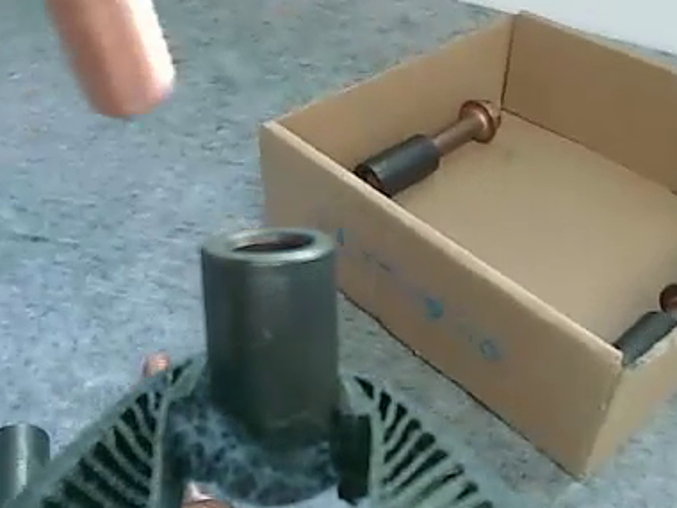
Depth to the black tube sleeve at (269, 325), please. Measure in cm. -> Around 10.0 centimeters.
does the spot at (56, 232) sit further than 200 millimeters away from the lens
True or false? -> True.
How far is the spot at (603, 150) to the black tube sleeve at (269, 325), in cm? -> Around 29.1 centimeters.
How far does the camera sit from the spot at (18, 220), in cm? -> Around 32.9 centimeters.
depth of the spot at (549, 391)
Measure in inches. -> Around 8.9 inches.
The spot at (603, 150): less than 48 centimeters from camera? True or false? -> True.
